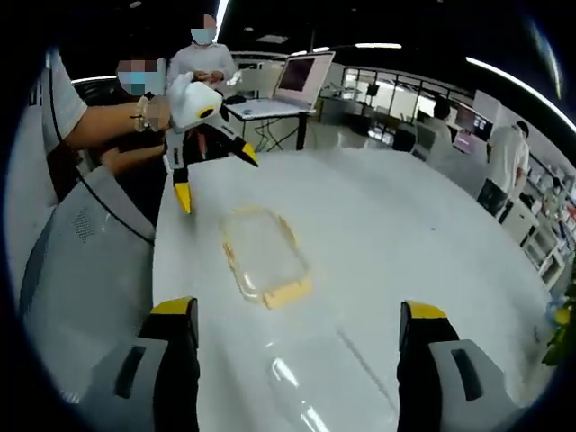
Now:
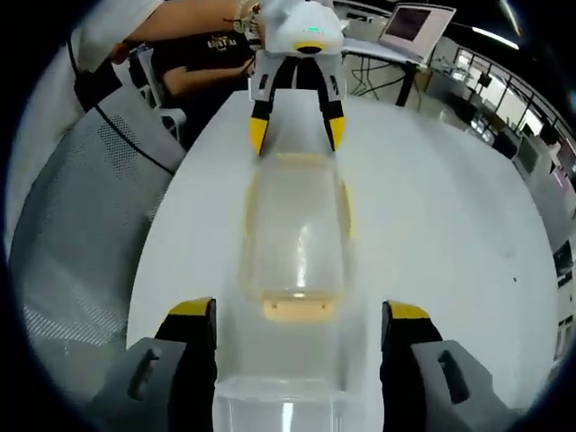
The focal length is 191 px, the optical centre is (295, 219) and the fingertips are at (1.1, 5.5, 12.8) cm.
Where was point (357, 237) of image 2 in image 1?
[302, 244]
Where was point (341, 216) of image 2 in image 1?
[285, 234]
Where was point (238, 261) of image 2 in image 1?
[235, 282]
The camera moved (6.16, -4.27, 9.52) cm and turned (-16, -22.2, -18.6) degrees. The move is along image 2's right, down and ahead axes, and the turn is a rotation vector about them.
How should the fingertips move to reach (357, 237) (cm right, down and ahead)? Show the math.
Match in image 1: (302, 244)
Lens distortion: small
With the camera's turn undone = (302, 244) rotated by (16, 22.2, 18.6) degrees = (380, 204)
Disparity in y = 204 - 237 = -33 px
Pixels from centre = 204 - 219 = -15 px
Depth = (focal length * move down - pixels from centre * move ahead) / disparity = (191 * (-4.27) - (-15) * 9.52) / (-33) = (-815.57 - (-142.8)) / (-33) = -672.77 / (-33) = 20.4 cm
Right of the camera ~ 6.9 cm
Down from the camera ~ 2.0 cm
Offset = (right, down, depth) - fingertips = (6.9, 2.0, 20.4) - (1.1, 5.5, 12.8) = (5.8, -3.5, 7.6) cm
Between the fingers? no
